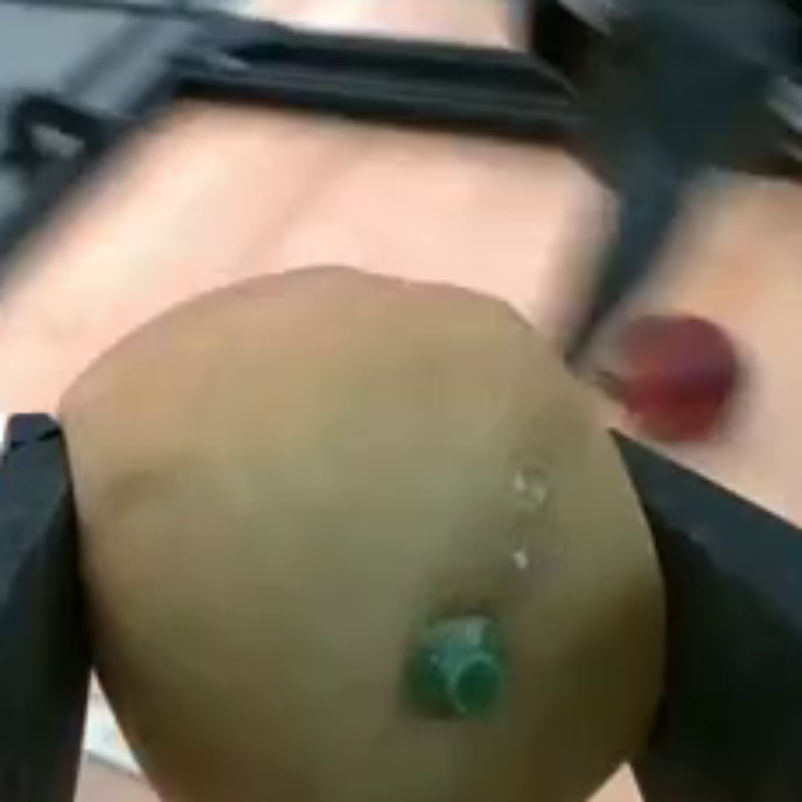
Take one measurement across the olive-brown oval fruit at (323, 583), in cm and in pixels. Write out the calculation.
Real size ≈ 4.4 cm
Endpoints: (88, 617), (649, 537)
Apparent size = √((649 - 88)² + (617 - 537)²) = 567 px
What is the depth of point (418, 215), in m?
0.579
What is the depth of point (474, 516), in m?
0.081
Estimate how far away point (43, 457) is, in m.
0.098
